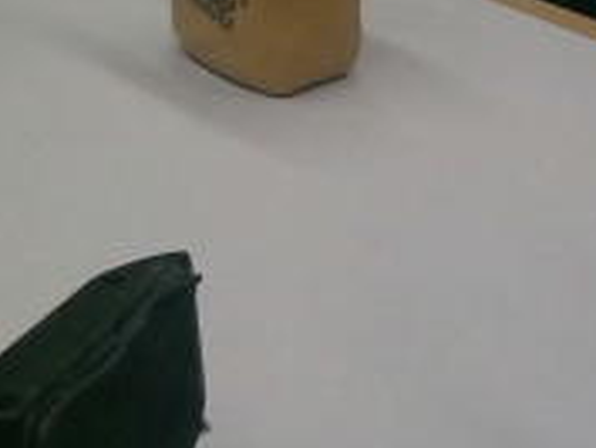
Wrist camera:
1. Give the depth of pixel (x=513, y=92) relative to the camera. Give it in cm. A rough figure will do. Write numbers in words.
thirty-five centimetres
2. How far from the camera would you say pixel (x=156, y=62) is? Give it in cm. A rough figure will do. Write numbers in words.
thirty-four centimetres
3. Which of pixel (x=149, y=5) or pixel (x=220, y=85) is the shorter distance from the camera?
pixel (x=220, y=85)
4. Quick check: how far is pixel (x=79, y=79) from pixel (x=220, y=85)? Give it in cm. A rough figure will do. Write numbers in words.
six centimetres
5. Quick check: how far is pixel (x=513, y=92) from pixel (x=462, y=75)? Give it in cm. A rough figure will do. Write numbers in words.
three centimetres
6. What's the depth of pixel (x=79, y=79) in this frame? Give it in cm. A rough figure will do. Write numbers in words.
thirty-two centimetres
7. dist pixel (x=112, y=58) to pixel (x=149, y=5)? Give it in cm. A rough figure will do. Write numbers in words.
seven centimetres
